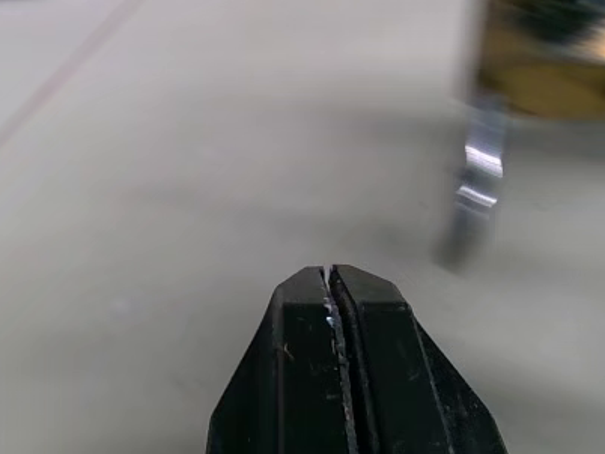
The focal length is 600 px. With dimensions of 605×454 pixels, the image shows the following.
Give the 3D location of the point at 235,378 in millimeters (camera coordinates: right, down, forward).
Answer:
(-8, 18, 69)

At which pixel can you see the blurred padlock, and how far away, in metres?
(565,65), 0.085 metres

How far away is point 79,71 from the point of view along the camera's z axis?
0.318m

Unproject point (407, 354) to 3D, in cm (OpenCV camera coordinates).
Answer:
(1.2, 1.5, 7.0)

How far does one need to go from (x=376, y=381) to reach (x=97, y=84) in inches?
11.18

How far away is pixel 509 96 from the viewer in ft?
0.296

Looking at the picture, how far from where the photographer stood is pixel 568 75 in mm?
86

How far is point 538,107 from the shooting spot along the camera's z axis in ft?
0.297

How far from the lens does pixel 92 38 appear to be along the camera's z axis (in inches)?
13.61

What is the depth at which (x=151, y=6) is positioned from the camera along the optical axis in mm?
381

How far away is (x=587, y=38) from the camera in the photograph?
84 mm

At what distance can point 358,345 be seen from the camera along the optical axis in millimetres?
71
